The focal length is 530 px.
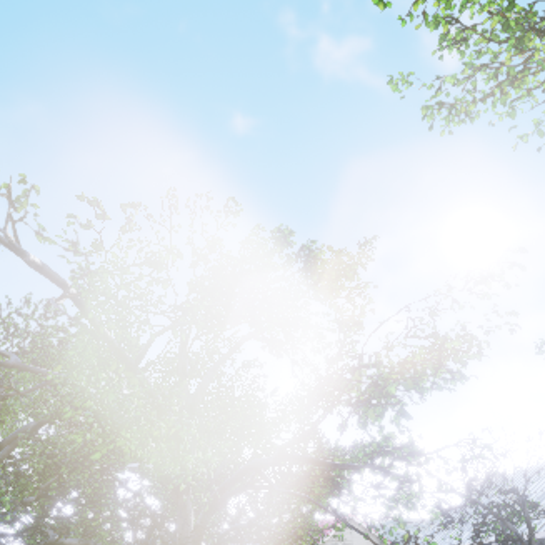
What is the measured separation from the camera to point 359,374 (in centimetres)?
766

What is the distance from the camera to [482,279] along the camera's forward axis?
23.0 ft

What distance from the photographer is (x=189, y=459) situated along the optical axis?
9.95 metres

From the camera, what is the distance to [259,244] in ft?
34.8

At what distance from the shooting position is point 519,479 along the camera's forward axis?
23.7 m

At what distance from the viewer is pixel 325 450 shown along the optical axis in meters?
12.5

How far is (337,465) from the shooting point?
907 cm

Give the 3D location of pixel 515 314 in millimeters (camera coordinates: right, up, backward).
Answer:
(3711, -647, -7694)

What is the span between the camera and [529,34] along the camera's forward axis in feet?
29.2

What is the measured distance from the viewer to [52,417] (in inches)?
1124
